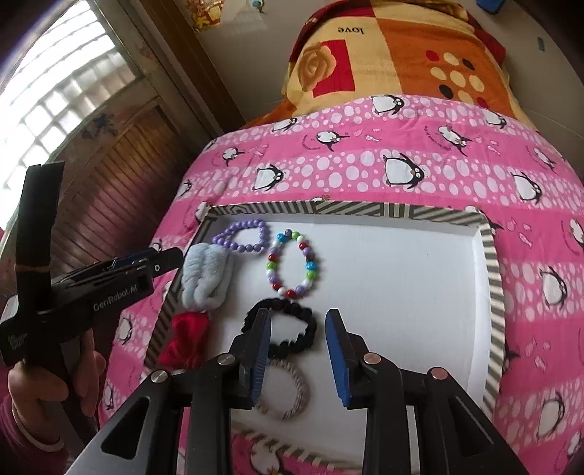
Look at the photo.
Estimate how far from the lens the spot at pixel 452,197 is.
Approx. 21.3 centimeters.
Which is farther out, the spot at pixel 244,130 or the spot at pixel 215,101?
The spot at pixel 215,101.
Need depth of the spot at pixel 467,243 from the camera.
Approx. 18.2 centimeters.
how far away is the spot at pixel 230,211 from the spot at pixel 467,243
Approx. 28.5 centimeters.
